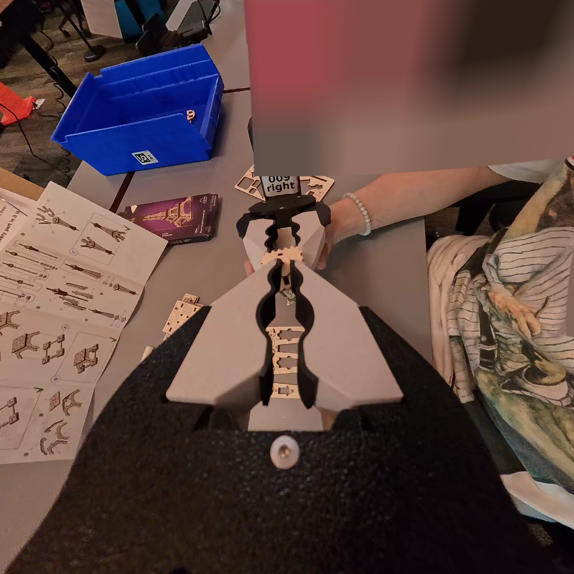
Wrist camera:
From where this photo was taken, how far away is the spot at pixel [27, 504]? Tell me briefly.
Roughly 318 millimetres.
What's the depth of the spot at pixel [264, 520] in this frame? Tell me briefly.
Approximately 41 millimetres.
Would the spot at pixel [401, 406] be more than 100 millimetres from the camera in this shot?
no
